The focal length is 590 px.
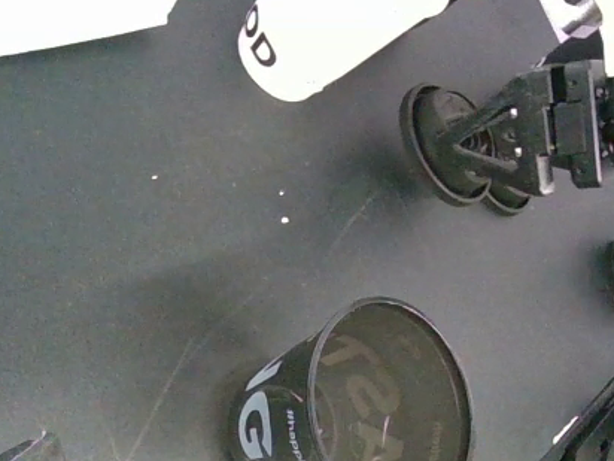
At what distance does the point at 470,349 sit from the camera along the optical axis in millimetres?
404

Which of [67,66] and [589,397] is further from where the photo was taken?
[589,397]

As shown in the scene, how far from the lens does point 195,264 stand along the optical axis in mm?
304

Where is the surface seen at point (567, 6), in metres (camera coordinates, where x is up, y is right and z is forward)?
(0.123, 0.144, 0.325)

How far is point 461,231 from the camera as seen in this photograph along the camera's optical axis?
448 millimetres

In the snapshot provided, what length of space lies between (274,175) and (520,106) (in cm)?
14.5

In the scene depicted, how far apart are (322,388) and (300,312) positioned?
4.9 centimetres

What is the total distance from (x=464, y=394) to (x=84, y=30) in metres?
0.248

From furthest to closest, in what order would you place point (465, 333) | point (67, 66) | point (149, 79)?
point (465, 333), point (149, 79), point (67, 66)

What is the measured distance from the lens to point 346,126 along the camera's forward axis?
412 mm

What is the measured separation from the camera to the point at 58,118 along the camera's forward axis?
0.290 m

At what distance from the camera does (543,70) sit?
30.0 cm

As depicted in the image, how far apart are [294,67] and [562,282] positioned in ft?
1.033

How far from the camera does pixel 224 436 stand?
278 millimetres

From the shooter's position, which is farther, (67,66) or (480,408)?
(480,408)

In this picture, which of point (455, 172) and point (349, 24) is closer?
point (349, 24)

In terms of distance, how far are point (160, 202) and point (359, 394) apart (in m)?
0.142

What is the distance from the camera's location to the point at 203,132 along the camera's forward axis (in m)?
0.339

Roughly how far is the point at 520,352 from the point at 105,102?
13.28 inches

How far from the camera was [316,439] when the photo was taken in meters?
0.204

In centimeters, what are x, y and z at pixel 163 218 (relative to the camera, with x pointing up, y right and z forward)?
(0.6, -7.3, 30.3)

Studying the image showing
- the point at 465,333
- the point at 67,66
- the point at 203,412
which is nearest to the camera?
the point at 203,412

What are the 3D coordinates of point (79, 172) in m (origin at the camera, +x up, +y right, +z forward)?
(0.027, -0.108, 0.286)
